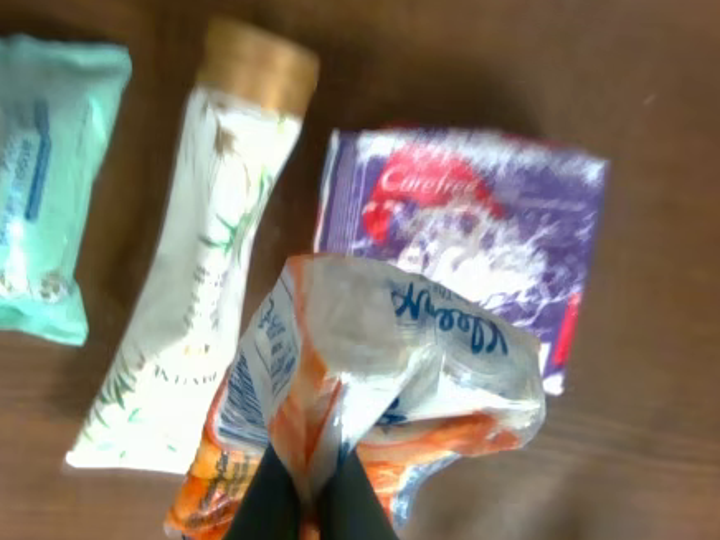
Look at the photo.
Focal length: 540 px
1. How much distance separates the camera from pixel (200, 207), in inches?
8.3
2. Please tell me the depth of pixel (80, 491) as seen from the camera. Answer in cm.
26.8
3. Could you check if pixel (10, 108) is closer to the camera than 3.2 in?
no
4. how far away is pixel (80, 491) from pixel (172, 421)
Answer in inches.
3.3
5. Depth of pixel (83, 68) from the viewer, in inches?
8.5
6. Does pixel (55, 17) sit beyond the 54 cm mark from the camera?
no
